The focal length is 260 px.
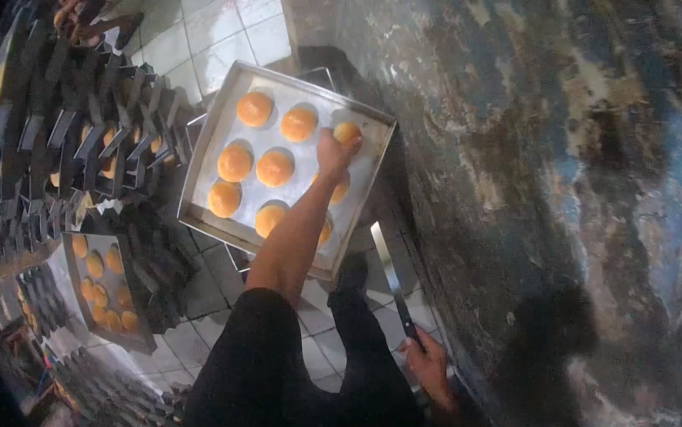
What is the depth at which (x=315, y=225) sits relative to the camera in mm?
427

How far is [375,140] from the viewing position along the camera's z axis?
67.1cm

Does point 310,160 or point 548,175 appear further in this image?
point 310,160

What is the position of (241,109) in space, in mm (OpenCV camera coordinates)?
(-255, -258, 587)

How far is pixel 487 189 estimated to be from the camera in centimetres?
36.8

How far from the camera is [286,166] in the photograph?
0.650 metres

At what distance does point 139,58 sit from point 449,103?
1.456m

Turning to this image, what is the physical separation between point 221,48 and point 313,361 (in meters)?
1.653

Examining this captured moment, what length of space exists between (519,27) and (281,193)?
62.8 cm

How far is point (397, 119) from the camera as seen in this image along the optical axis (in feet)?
1.983

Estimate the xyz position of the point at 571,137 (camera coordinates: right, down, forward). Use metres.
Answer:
(0.216, -0.067, 0.164)

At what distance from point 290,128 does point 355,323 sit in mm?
629

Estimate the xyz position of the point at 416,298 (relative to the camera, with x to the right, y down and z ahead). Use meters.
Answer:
(0.382, 0.443, 1.257)

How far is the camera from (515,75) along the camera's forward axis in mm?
199

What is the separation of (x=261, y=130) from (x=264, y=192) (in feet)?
0.547

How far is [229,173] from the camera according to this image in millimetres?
618

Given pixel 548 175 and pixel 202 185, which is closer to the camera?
pixel 548 175

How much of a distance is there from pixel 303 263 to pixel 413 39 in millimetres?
410

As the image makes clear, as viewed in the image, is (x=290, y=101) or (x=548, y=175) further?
(x=290, y=101)

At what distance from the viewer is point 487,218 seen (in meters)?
0.400

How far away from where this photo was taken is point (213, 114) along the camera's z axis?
23.86 inches
